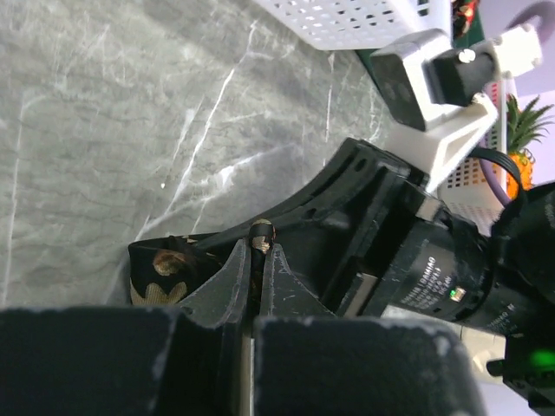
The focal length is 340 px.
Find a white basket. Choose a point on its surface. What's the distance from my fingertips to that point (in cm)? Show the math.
Where the fingertips would meet: at (262, 250), depth ≈ 14.9 cm
White basket: at (330, 25), depth ≈ 24.6 cm
Forward = object depth - fingertip depth = 24.6 - 14.9 = 9.7 cm
Right of the fingertips ≈ 4.6 cm
Down from the fingertips ≈ -15.3 cm
Distance = √(forward² + right² + down²) = √(9.7² + 4.6² + (-15.3)²) = 18.7 cm
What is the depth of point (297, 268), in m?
0.178
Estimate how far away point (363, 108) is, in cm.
38.5
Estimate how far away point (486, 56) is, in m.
0.142
